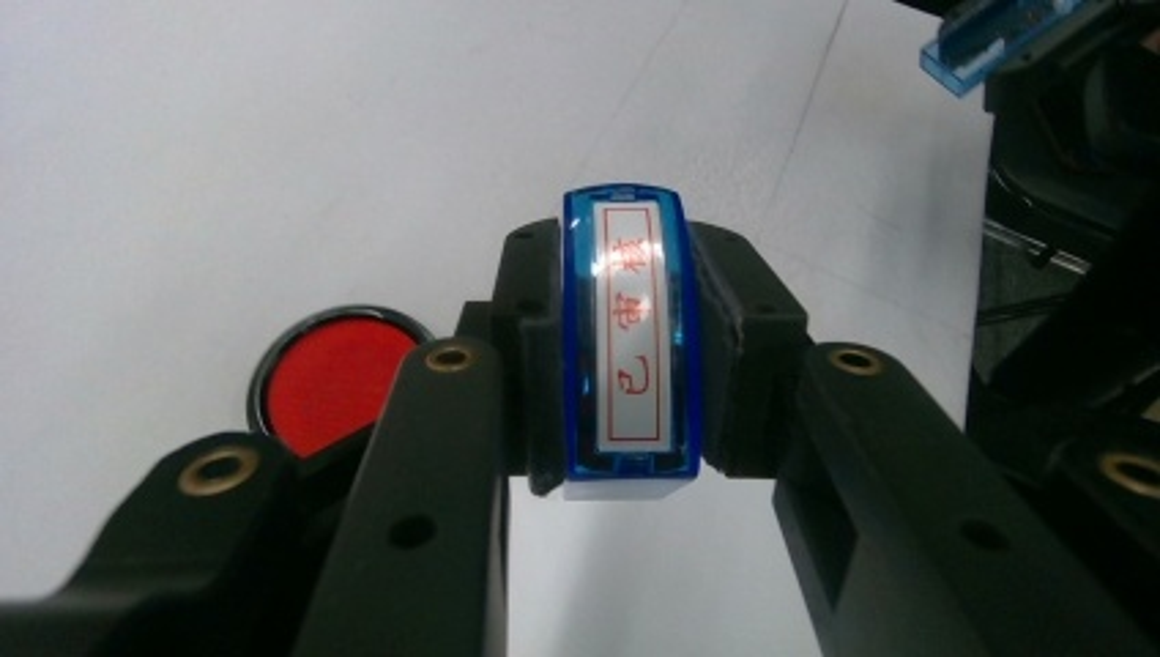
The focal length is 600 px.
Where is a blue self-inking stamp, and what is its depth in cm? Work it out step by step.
Pixel: (630, 272)
Edges: (566, 342), (700, 339)
Size in the image = sqrt((700 - 566)**2 + (342 - 339)**2) = 134 px
Physical size ~ 2.0 cm
Distance = focal length * physical size / size in the image = 600 * 2.0 / 134 = 9.0 cm
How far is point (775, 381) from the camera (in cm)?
8.5
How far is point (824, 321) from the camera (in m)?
0.26
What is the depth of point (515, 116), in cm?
30.0
